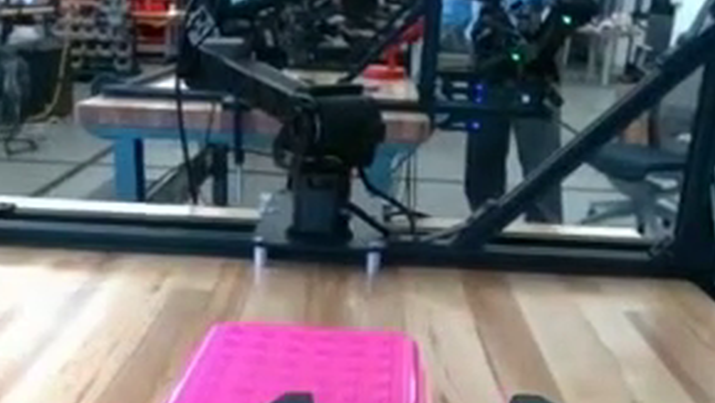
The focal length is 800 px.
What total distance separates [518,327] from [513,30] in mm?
1477

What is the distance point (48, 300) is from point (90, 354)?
0.390 ft

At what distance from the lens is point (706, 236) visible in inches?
29.31

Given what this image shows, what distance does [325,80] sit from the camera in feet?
2.54

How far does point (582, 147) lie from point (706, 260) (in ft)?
0.52

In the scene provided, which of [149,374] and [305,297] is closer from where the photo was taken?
[149,374]

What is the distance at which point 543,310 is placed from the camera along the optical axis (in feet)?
2.18

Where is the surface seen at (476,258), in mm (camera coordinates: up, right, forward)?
(-55, 113, 766)

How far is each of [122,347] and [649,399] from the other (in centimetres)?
36.2

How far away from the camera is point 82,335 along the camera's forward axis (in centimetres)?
57.6

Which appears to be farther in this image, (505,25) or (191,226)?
(505,25)

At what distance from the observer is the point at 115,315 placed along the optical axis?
0.62m

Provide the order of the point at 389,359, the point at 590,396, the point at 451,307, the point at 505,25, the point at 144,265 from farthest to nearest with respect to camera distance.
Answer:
the point at 505,25 → the point at 144,265 → the point at 451,307 → the point at 590,396 → the point at 389,359

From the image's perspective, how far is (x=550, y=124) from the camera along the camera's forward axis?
2013mm

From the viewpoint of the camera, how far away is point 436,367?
0.55m

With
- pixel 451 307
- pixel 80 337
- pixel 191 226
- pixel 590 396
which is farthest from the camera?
pixel 191 226

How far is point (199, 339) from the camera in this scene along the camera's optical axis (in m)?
0.57

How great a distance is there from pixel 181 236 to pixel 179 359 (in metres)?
0.24

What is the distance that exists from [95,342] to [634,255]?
505 mm

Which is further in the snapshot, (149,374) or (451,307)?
(451,307)

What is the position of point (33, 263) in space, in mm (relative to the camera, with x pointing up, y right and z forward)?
(-57, -297, 728)

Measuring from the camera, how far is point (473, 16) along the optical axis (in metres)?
2.07

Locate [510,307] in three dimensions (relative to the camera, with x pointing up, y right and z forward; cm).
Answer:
(-9.0, 12.8, 66.7)
